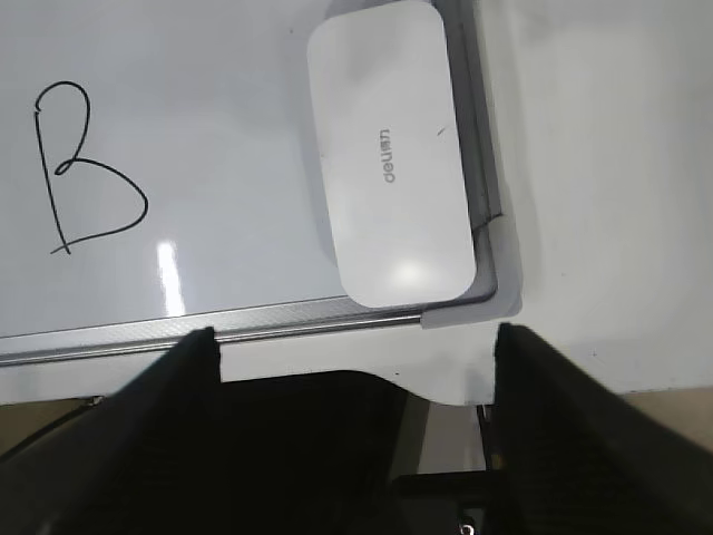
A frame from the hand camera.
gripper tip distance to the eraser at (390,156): 131 mm
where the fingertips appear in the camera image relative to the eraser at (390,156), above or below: below
